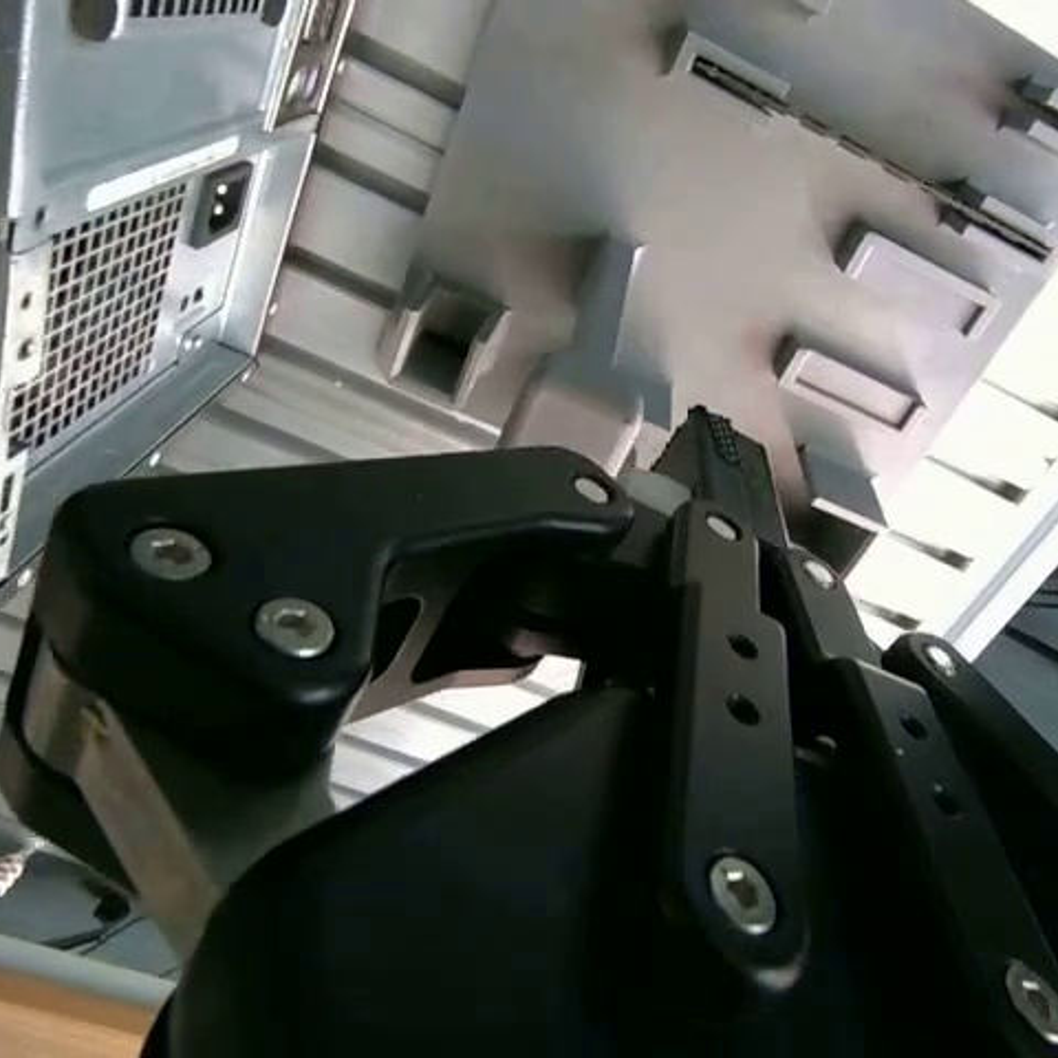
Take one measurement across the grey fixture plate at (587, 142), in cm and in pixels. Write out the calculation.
Real size ≈ 21.8 cm
Edges: (454, 128), (1027, 305)
Apparent size = √((1027 − 454)² + (305 − 128)²) = 600 px
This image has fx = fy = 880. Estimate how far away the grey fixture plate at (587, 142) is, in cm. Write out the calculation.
Distance from the camera = focal length × real size ÷ apparent size = 880 × 21.8 ÷ 600 = 32.0 cm
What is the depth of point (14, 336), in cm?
17.1
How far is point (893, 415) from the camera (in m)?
0.342
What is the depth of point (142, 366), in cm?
27.7
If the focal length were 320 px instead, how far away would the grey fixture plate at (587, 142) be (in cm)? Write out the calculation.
Distance from the camera = focal length × real size ÷ apparent size = 320 × 21.8 ÷ 600 = 11.6 cm
